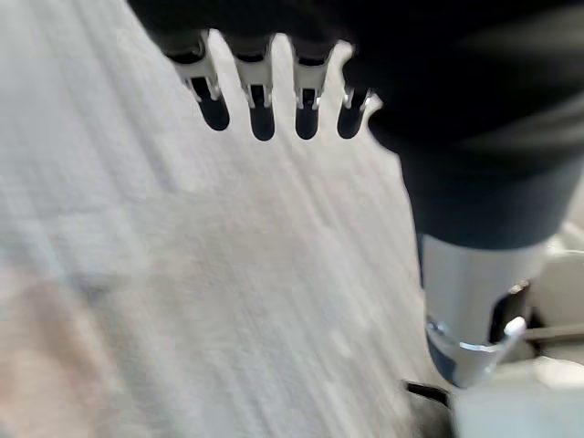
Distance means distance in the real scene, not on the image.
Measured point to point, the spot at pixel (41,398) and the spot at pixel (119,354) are 8.1 centimeters apart.
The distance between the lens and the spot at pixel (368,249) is 80.8 centimeters.
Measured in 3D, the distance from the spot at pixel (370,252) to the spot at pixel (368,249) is 1.0 centimeters.
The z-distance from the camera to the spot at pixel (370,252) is 81.1 centimeters.
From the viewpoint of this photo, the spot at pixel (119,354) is 36.7 centimeters away.
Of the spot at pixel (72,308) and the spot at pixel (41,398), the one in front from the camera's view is the spot at pixel (41,398).
